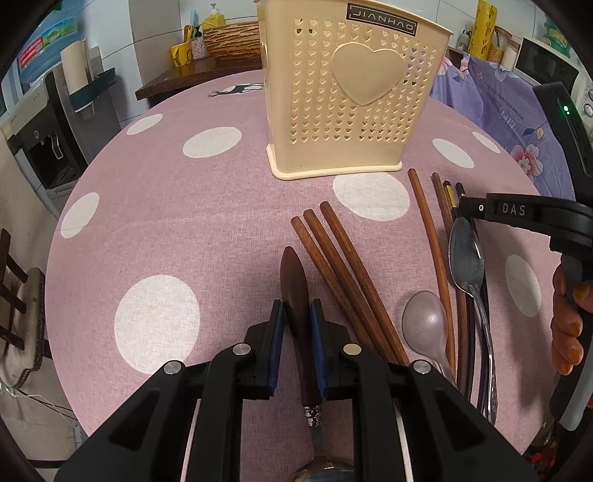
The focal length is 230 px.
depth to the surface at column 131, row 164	21 centimetres
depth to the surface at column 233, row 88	34 centimetres
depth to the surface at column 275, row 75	11 centimetres
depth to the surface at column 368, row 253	15 centimetres
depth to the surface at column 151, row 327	12 centimetres
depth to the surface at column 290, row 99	13 centimetres
